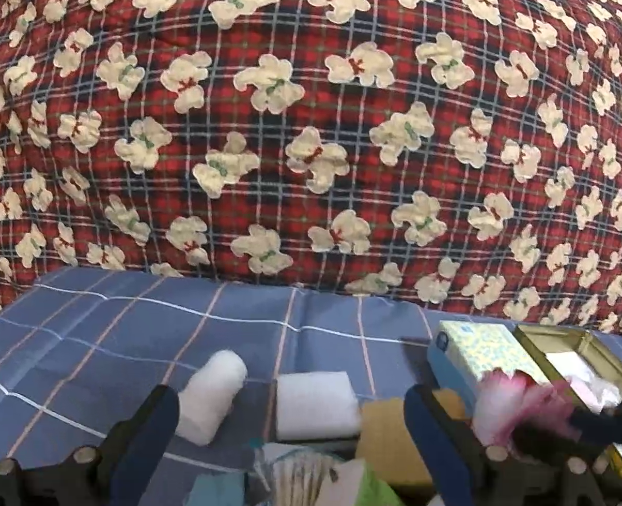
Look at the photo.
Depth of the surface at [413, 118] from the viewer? Somewhere near 32.8 cm.
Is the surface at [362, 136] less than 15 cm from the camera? no
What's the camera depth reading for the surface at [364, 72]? 30.7 cm from the camera.
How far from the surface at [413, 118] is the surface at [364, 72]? Looks like 7.5 cm.
